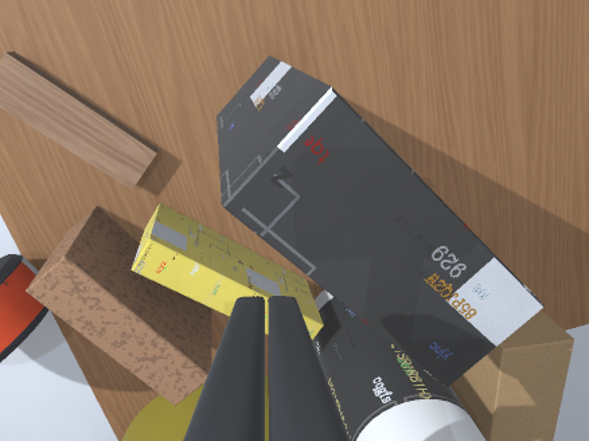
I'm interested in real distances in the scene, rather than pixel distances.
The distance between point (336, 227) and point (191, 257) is 13 centimeters.
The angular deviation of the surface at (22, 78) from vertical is 90 degrees.
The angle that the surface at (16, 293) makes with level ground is 71 degrees.
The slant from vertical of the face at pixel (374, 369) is 0 degrees.
